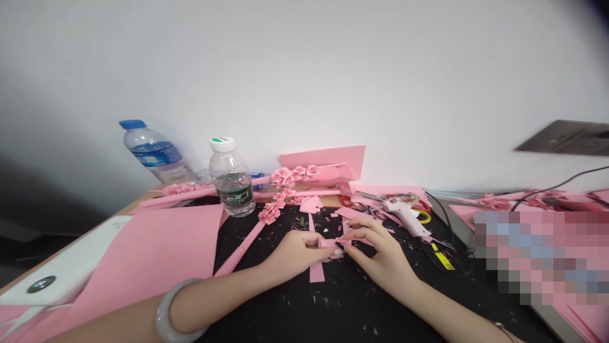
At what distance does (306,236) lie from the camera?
0.793 feet

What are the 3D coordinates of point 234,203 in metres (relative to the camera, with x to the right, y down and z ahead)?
(-0.134, 0.080, 0.285)

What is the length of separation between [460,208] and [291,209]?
1.426 feet

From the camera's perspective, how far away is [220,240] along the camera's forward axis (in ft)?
0.932

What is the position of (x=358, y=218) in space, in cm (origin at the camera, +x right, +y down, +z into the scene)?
(8.9, 10.1, 24.6)

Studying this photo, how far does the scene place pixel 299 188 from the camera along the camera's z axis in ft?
1.489

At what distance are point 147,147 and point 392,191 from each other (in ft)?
1.936

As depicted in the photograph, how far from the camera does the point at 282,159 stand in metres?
0.374

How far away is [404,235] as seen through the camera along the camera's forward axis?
321 mm

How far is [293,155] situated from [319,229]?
22.7 centimetres

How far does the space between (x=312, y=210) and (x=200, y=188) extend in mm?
271

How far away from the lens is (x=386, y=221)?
0.352 m

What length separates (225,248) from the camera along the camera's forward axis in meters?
0.267

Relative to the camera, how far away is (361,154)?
1.221 feet

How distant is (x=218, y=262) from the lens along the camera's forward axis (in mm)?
244

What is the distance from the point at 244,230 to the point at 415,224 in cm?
35.2

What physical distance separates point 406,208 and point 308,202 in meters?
0.227

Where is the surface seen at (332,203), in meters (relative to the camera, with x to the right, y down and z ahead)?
(0.072, 0.111, 0.394)
